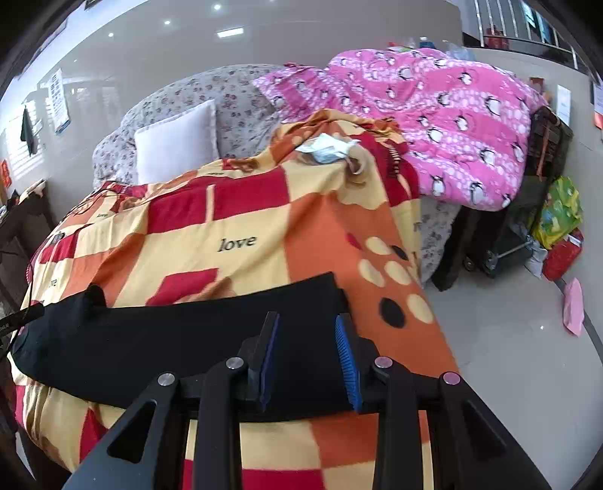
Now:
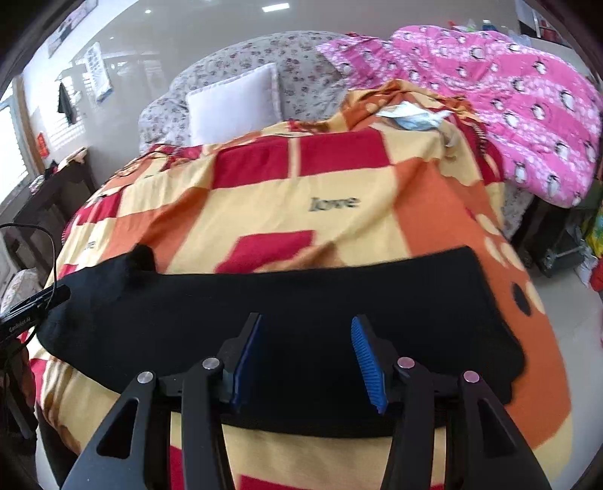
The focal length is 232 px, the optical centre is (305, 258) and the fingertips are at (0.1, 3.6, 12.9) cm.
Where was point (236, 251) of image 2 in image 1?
[162, 288]
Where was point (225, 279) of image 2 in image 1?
[149, 310]
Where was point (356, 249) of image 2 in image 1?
[247, 281]
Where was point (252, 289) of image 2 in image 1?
[165, 316]
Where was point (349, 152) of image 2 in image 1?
[256, 194]
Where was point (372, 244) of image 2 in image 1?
[261, 276]
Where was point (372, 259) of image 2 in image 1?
[258, 288]
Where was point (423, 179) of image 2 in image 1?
[316, 212]
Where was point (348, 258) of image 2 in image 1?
[239, 289]
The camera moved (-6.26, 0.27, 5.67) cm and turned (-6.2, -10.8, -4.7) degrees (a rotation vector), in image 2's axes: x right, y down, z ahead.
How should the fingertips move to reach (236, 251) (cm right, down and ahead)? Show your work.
Match in image 1: (162, 288)
Lens distortion: too large to triangulate
Estimated depth ≈ 22.9 cm
Right of the camera ≈ -7.0 cm
Down from the camera ≈ -0.7 cm
Offset = (right, down, depth) - fingertips = (-7.0, -0.7, 22.9) - (0.1, 3.6, 12.9) = (-7.1, -4.3, 10.0) cm
Between the fingers? no
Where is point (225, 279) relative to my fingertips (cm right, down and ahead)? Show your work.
Match in image 1: (149, 310)
Lens distortion: too large to triangulate
Estimated depth ≈ 17.0 cm
Right of the camera ≈ -6.1 cm
Down from the camera ≈ 1.6 cm
Offset = (right, down, depth) - fingertips = (-6.1, 1.6, 17.0) - (0.1, 3.6, 12.9) = (-6.2, -2.0, 4.1) cm
Between the fingers? no
